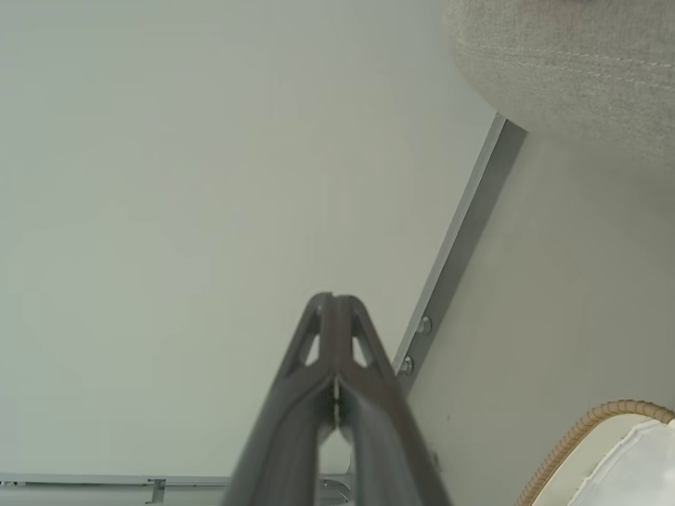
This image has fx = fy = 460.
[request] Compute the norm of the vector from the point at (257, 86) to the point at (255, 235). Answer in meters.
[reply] About 0.215 meters
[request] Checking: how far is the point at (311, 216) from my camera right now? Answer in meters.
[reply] About 0.703 meters
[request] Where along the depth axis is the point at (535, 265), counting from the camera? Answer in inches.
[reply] About 26.8 inches
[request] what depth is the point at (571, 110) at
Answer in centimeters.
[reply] About 25.9 centimeters
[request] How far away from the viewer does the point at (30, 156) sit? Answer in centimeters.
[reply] About 57.8 centimeters
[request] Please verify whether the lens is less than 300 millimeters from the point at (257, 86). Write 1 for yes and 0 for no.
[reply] 0
